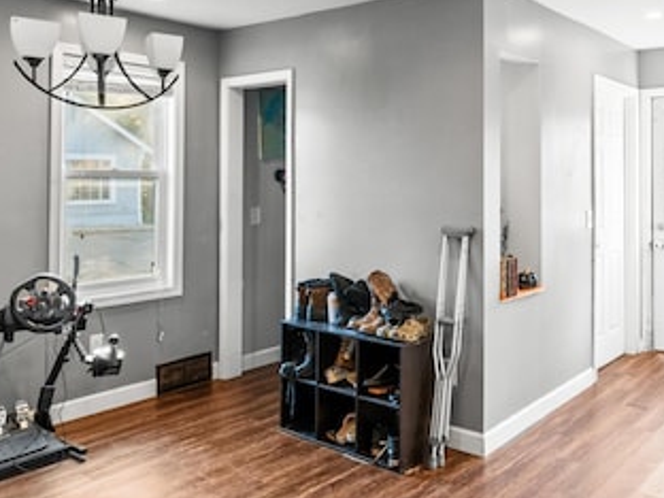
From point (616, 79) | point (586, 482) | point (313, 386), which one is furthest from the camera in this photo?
point (616, 79)

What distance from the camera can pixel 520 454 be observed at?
3687 mm

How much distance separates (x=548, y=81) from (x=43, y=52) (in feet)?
9.15

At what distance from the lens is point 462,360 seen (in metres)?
3.76

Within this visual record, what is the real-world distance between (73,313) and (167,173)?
1.48 meters

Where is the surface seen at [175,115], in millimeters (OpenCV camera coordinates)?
(-1062, -949, 5062)

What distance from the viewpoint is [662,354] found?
5394mm

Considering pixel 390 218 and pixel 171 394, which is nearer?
pixel 390 218

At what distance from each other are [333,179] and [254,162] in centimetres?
132

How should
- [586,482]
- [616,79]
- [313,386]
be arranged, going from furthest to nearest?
1. [616,79]
2. [313,386]
3. [586,482]

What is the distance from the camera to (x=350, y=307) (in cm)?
407

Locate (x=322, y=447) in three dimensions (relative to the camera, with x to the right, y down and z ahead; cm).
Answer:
(-2, 109, 400)

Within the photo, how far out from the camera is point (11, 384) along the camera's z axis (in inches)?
178

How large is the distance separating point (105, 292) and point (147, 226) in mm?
521

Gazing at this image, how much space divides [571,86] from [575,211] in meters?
0.87

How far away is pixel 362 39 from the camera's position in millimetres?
4182

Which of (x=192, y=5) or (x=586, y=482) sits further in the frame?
(x=192, y=5)

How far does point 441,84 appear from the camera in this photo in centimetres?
374

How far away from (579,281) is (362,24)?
228 centimetres

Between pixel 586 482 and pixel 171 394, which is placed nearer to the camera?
pixel 586 482

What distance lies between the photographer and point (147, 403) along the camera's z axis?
4.98 m

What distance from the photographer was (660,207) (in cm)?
530

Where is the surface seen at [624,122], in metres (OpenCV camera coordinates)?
(2.40, -1.04, 5.24)
